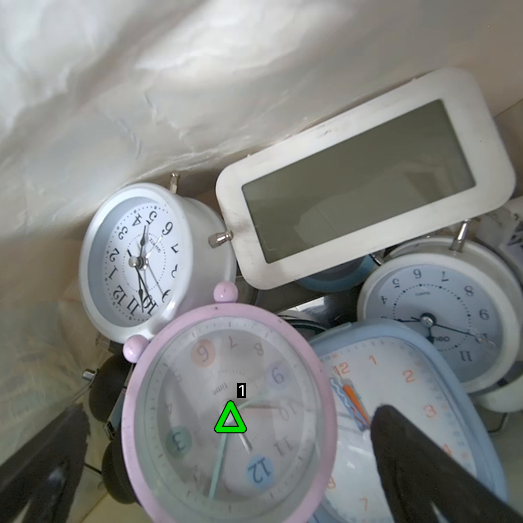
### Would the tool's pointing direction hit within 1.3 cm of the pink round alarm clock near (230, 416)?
no

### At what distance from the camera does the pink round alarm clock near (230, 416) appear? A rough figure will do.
I'd estimate 12 cm.

